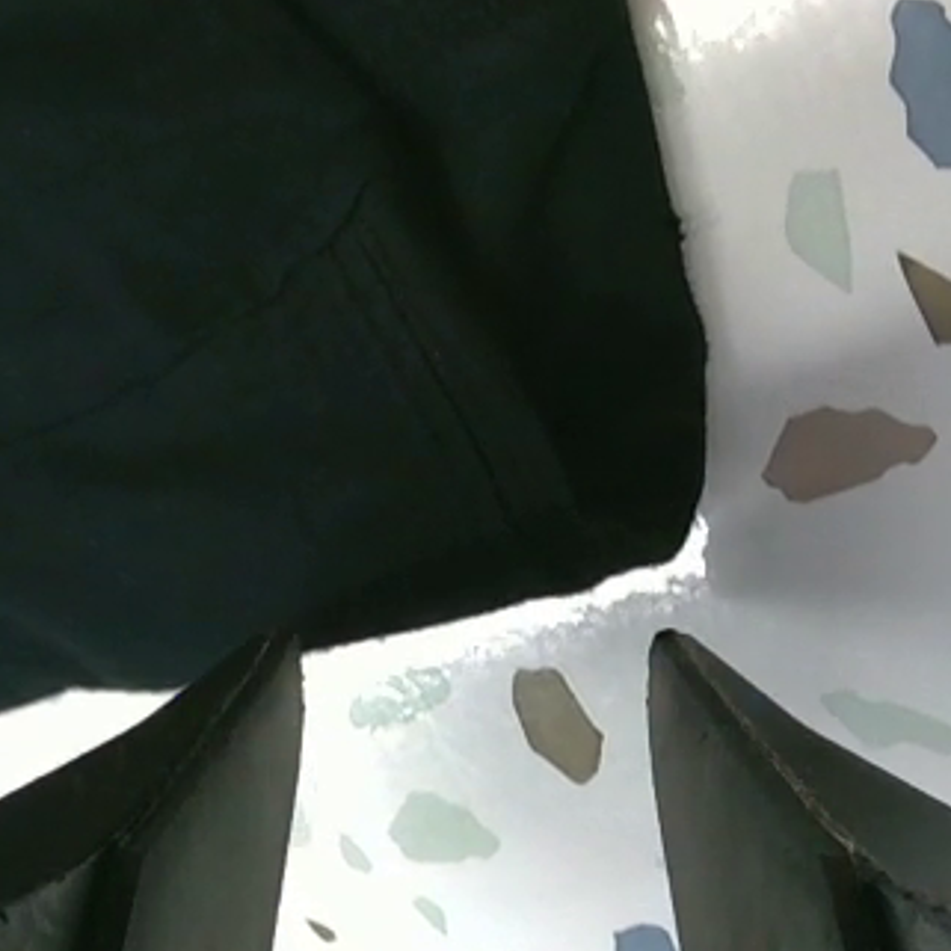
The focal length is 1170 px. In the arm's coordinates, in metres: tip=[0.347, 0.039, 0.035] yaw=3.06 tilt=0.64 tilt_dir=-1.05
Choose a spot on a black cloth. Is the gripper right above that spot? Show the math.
Black cloth: at (108, 244)
Spot straight below the gripper: (528, 601)
Offset right in the image ~ -0.062 m
Offset up in the image ~ 0.047 m
Image right, in the arm's axes = (cos(yaw), sin(yaw)) = (cos(3.06), sin(3.06)) = (-0.997, 0.082)
Image up, in the arm's axes = (-sin(yaw), cos(yaw)) = (-0.082, -0.997)
Move = offset right * image right + offset up * image up = -0.062 * (-0.997, 0.082) + 0.047 * (-0.082, -0.997) = (0.058, -0.052) m
Target = tip + move = (0.347, 0.039) + (0.058, -0.052) = (0.405, -0.013) m
Length of the move = sqrt(0.058**2 + (-0.052)**2) = 0.078 m
Lined up (within 0.02 m)? 0.078 >= 0.02, so no
